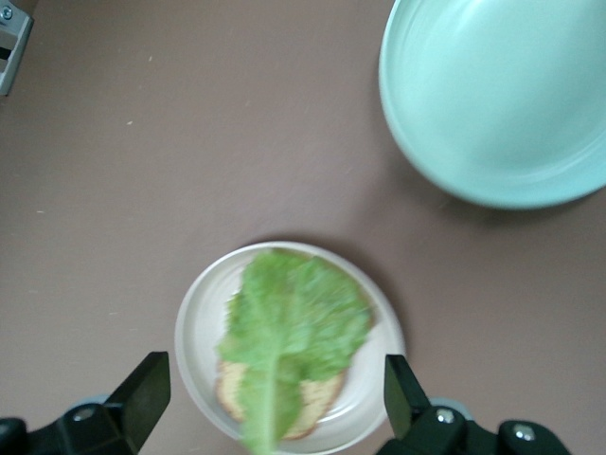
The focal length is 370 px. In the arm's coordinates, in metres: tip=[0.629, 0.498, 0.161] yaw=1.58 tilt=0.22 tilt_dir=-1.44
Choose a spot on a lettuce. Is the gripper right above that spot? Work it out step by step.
Lettuce: at (299, 313)
Where the gripper would land: (329, 276)
Offset right in the image ≈ -0.022 m
Offset up in the image ≈ -0.028 m
Image right, in the arm's axes = (cos(yaw), sin(yaw)) = (cos(1.58), sin(1.58)) = (-0.009, 1.000)
Image up, in the arm's axes = (-sin(yaw), cos(yaw)) = (-1.000, -0.009)
Move = offset right × image right + offset up × image up = -0.022 × (-0.009, 1.000) + (-0.028) × (-1.000, -0.009) = (0.028, -0.022) m
New position = tip + move = (0.629, 0.498) + (0.028, -0.022) = (0.657, 0.476) m
Distance to move = √(0.028² + (-0.022)²) = 0.036 m
Lined up (within 0.02 m)? 0.036 ≥ 0.02, so no
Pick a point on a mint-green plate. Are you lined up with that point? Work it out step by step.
Mint-green plate: at (493, 84)
Where the gripper would land: (329, 276)
Offset right in the image ≈ 0.120 m
Offset up in the image ≈ 0.149 m
Image right, in the arm's axes = (cos(yaw), sin(yaw)) = (cos(1.58), sin(1.58)) = (-0.009, 1.000)
Image up, in the arm's axes = (-sin(yaw), cos(yaw)) = (-1.000, -0.009)
Move = offset right × image right + offset up × image up = 0.120 × (-0.009, 1.000) + 0.149 × (-1.000, -0.009) = (-0.150, 0.119) m
New position = tip + move = (0.629, 0.498) + (-0.150, 0.119) = (0.479, 0.617) m
Distance to move = √((-0.150)² + 0.119²) = 0.191 m
Lined up (within 0.02 m)? 0.191 ≥ 0.02, so no
